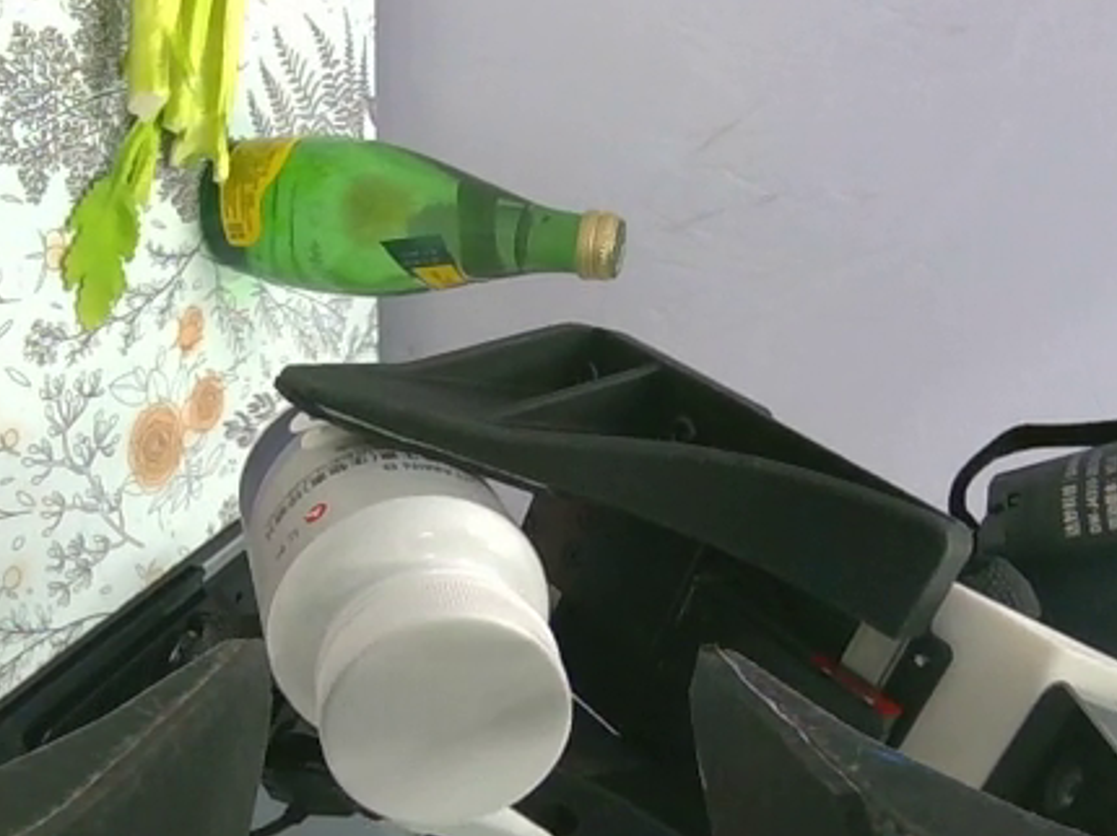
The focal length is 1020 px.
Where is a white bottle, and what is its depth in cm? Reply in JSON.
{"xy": [401, 590], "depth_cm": 15.4}
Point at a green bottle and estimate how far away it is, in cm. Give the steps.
Position in the image: (320, 214)
Edge pixels: (200, 201), (621, 243)
Apparent size = sqrt((621 - 200)^2 + (243 - 201)^2) = 423 px
True size ≈ 18.9 cm
Distance from the camera = focal length * true size / apparent size = 1020 * 18.9 / 423 = 45.6 cm
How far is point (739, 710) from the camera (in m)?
0.123
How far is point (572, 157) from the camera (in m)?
0.607
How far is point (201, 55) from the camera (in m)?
0.404
